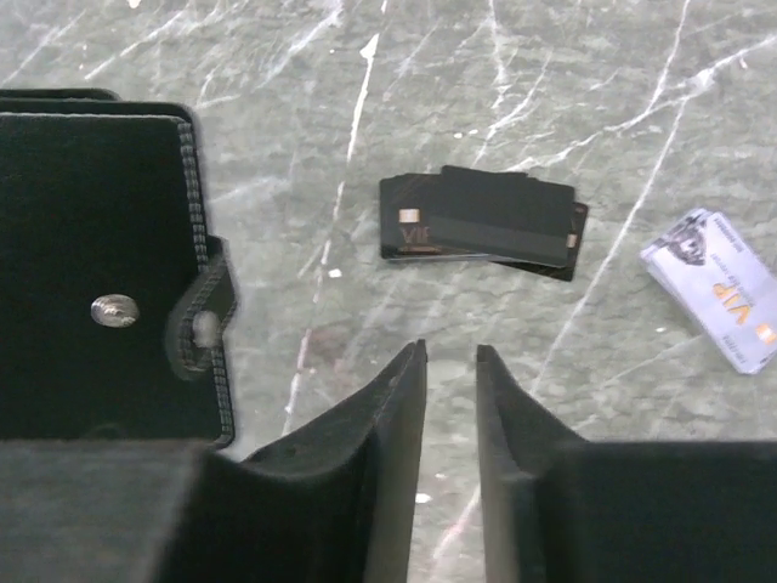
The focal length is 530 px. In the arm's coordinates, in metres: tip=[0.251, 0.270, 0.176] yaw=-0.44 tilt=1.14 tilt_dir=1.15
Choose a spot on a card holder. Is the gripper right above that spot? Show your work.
Card holder: at (92, 298)
Where the gripper would land: (475, 395)
Error right in the picture ≈ -0.086 m
Error up in the picture ≈ 0.011 m
Picture right, in the arm's axes = (cos(yaw), sin(yaw)) = (cos(-0.44), sin(-0.44)) = (0.905, -0.426)
Picture up, in the arm's axes = (-sin(yaw), cos(yaw)) = (0.426, 0.905)
Move = error right · picture right + error up · picture up = -0.086 · (0.905, -0.426) + 0.011 · (0.426, 0.905) = (-0.073, 0.047) m
Goal = tip + move = (0.251, 0.270) + (-0.073, 0.047) = (0.178, 0.317) m
Length of the move = √((-0.073)² + 0.047²) = 0.087 m
Lined up (within 0.02 m)? 0.087 ≥ 0.02, so no
